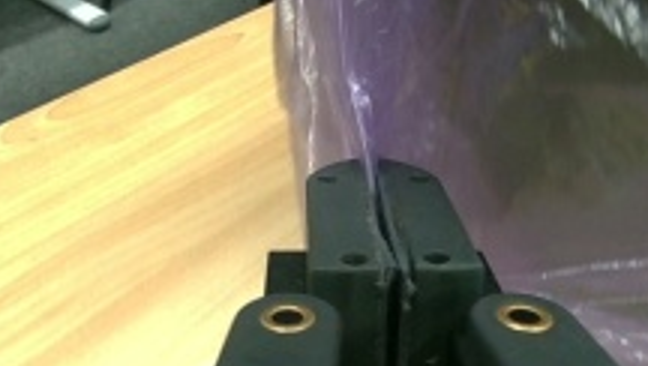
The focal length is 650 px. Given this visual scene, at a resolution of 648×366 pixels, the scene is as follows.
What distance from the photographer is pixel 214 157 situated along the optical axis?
1.105 feet

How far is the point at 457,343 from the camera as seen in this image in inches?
3.14

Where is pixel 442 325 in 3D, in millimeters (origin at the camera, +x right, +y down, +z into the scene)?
(15, 19, 84)

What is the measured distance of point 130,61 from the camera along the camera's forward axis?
1.616m

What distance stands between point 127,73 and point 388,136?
302mm

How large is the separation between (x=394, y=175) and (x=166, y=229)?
0.661 feet

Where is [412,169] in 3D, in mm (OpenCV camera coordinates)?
(15, -2, 114)

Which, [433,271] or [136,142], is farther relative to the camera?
[136,142]

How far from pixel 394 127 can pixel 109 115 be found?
26.7 centimetres

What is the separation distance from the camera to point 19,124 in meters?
0.348

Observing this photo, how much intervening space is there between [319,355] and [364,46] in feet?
0.245

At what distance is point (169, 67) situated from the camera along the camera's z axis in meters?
0.400

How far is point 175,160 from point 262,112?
62 millimetres

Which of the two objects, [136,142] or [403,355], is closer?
[403,355]

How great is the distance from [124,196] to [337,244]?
24.1 centimetres

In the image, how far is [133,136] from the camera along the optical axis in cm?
34.6

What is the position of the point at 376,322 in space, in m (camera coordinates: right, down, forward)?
(0.007, 0.018, 0.085)

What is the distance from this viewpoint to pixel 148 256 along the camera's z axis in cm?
28.1

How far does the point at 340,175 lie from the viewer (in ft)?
0.370

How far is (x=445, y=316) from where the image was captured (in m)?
0.084
